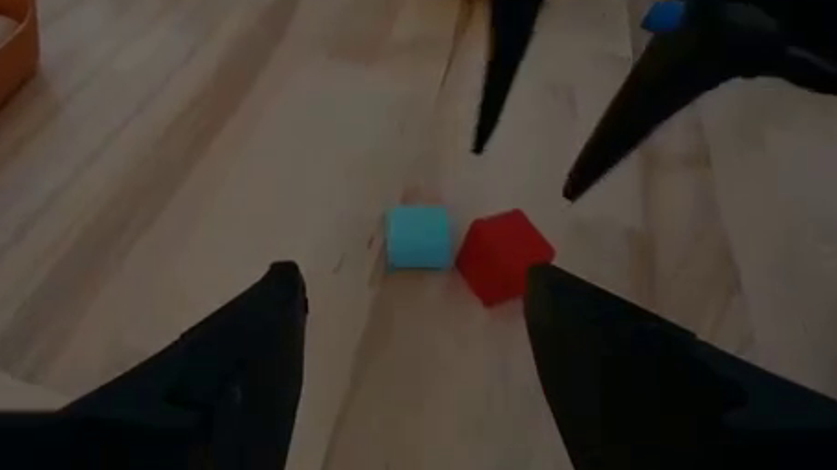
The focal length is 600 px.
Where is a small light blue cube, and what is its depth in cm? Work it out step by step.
Position in the image: (419, 235)
Opposite edges: (418, 205), (418, 270)
Apparent size = 270 - 205 = 65 px
True size ~ 3.1 cm
Distance = focal length * true size / apparent size = 600 * 3.1 / 65 = 28.6 cm
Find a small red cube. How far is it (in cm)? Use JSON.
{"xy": [504, 255], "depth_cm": 26.0}
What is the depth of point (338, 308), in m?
0.266
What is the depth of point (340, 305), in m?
0.267
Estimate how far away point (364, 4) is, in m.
0.458
